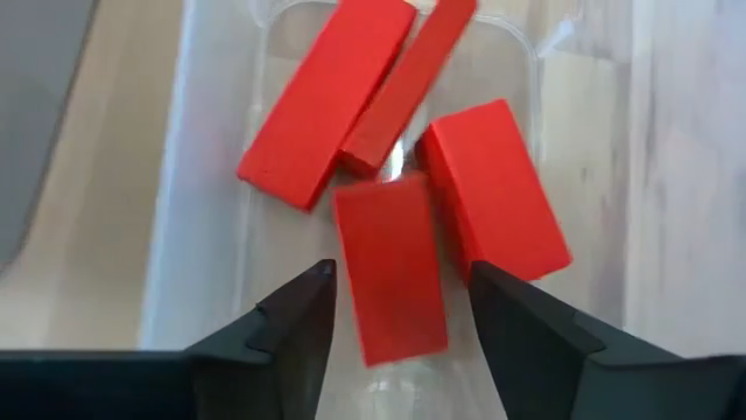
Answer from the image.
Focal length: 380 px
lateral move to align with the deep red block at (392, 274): 0.5 centimetres to the left
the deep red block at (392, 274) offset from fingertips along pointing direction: 0.9 centimetres
